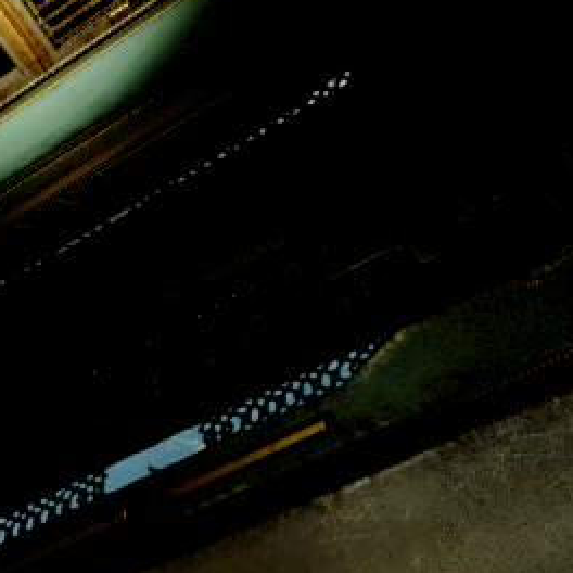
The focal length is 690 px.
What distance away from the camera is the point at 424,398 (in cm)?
221

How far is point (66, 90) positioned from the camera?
3800mm

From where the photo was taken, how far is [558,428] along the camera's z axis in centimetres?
205

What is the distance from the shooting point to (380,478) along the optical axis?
83.8 inches

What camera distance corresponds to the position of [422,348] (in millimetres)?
2327

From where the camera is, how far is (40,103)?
385 cm

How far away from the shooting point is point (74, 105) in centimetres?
363

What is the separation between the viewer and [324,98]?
128 inches

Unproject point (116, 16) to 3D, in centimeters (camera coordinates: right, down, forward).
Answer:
(-98, -149, 391)

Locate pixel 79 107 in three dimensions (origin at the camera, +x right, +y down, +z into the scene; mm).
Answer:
(-1100, -927, 3588)

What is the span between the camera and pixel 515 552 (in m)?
1.87

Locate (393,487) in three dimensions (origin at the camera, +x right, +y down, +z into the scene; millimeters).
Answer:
(301, 601, 2096)
